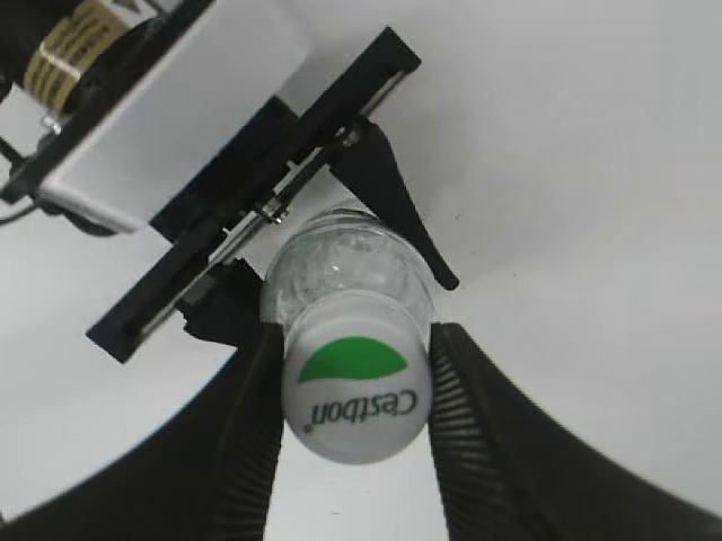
estimated depth of the white cap @ (355, 389) = 0.105 m
